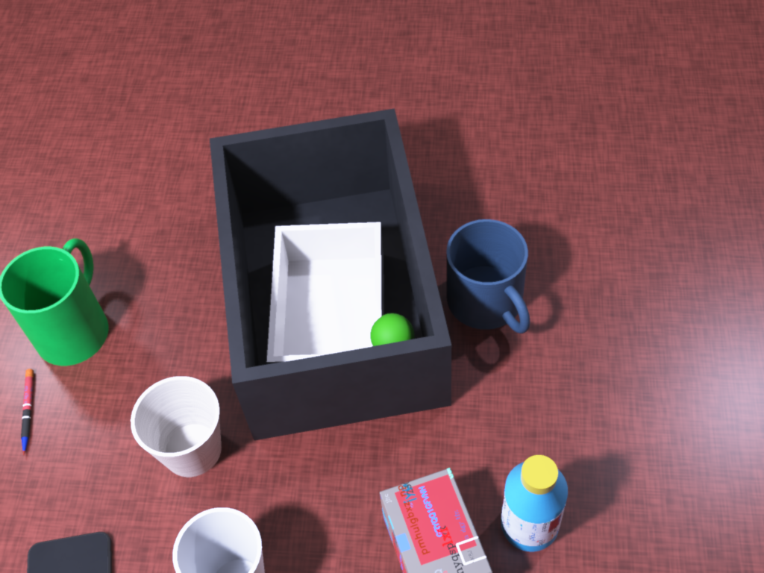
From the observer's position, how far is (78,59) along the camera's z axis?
1.313 meters

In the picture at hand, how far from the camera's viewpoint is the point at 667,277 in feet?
3.514

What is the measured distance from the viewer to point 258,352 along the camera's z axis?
1044mm

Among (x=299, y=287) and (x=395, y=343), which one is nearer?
(x=395, y=343)

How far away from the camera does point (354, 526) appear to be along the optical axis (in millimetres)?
936

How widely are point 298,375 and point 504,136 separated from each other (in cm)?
45.3

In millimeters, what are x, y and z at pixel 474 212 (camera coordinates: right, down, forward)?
(106, -85, 1135)

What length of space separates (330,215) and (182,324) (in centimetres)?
21.0

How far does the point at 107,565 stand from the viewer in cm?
92.0

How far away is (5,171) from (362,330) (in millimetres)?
501

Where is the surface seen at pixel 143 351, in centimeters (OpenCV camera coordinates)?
(-25.3, 6.9, 105.6)

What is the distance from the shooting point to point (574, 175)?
1.157 meters

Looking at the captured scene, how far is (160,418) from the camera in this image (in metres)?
0.971

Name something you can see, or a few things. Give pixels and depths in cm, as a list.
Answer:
- bottle (533, 503): 83.8 cm
- pen (27, 408): 101.7 cm

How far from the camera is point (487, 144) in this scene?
1.191 meters

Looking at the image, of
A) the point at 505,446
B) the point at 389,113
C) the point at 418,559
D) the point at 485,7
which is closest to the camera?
the point at 418,559

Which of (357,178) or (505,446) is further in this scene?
(357,178)

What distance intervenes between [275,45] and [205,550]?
0.695m
